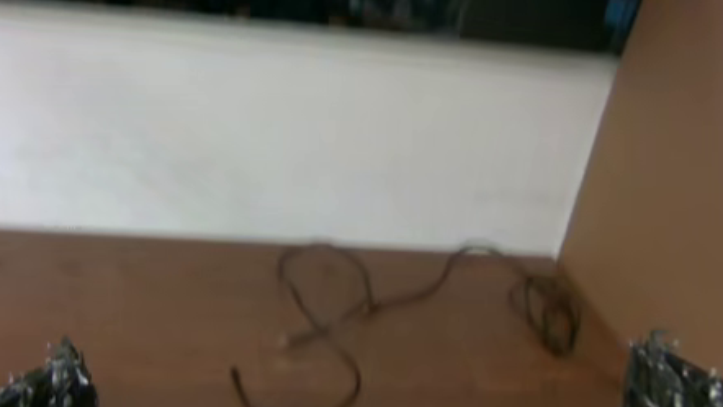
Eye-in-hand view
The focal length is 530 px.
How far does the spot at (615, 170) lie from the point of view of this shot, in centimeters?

Approx. 90.1 cm.

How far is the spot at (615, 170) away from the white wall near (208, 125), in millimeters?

Approx. 685 mm.

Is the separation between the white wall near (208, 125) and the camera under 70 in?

Yes.

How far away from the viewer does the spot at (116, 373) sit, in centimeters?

Approx. 67.5 cm.

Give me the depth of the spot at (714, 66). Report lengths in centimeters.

Approx. 70.2 cm.

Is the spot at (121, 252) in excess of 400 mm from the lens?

Yes.

